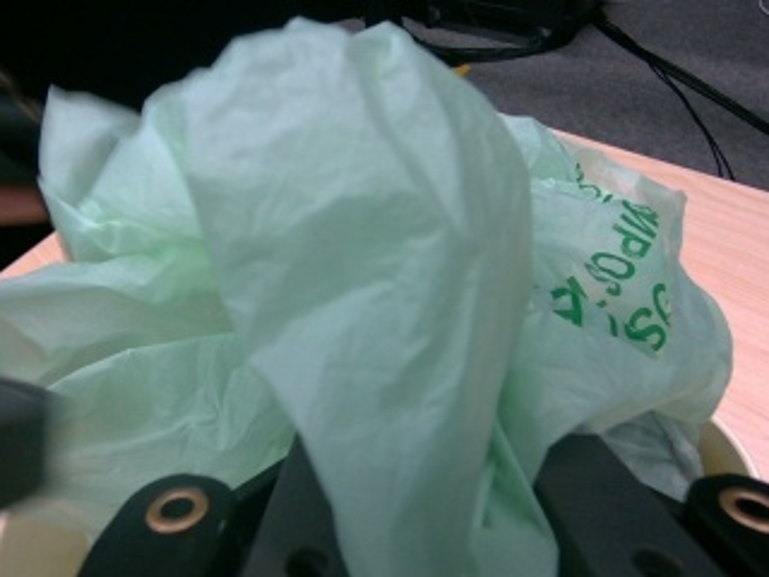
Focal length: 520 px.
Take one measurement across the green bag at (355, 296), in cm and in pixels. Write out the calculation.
Real size ≈ 13.5 cm
Edges: (72, 255), (728, 352)
Apparent size = √((728 - 72)² + (352 - 255)²) = 663 px
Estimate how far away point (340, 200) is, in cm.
7.3
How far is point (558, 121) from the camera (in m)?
1.37
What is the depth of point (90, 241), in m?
0.11
